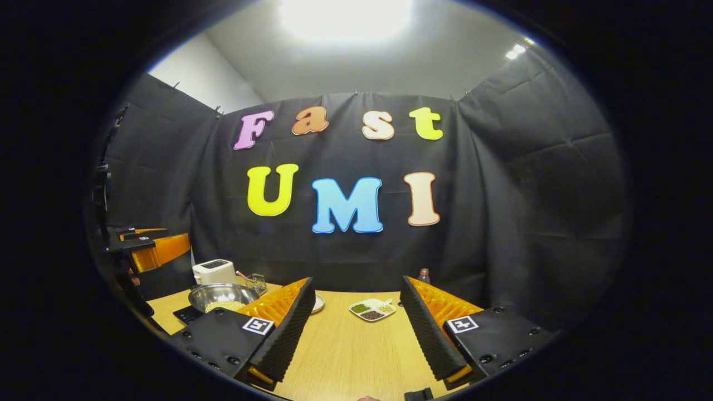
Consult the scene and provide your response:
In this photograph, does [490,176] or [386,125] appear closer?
[490,176]

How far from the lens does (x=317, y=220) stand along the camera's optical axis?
0.901 meters

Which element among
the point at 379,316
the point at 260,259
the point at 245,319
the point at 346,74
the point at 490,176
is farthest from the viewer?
the point at 346,74

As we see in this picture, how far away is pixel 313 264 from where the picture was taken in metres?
0.876

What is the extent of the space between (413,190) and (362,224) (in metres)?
0.332

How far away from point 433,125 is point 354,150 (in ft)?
1.792

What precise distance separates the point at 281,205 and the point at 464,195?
3.277 ft

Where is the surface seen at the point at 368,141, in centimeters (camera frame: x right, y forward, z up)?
(6.0, 95.6, 41.0)

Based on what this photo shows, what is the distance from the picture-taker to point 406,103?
1011 millimetres

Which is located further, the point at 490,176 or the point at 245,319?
the point at 490,176

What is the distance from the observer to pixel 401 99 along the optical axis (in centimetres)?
102.1

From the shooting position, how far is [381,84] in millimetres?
1891

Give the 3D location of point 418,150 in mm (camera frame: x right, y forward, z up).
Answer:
(342, 935, 350)

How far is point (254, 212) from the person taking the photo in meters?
0.908

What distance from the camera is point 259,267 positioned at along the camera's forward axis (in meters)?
0.873

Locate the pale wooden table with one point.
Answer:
[345, 356]

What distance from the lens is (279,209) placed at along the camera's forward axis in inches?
35.87

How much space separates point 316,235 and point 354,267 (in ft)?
0.890
